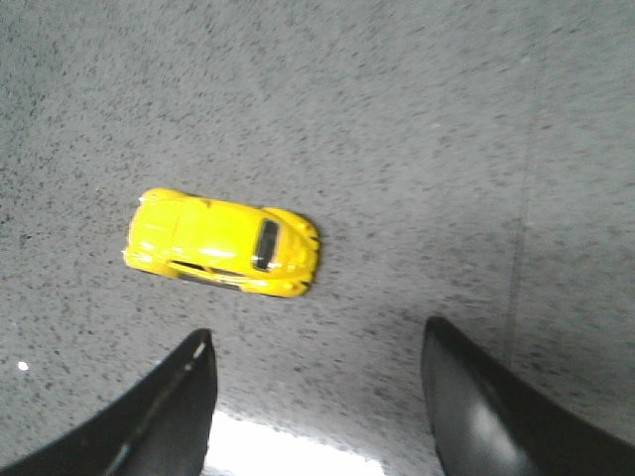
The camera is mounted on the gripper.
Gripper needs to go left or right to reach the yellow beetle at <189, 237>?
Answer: left
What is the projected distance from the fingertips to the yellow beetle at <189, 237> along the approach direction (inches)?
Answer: 5.2
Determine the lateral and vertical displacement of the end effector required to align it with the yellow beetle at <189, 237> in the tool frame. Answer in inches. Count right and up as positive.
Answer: -2.7, -0.9
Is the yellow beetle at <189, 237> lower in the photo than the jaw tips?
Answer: no
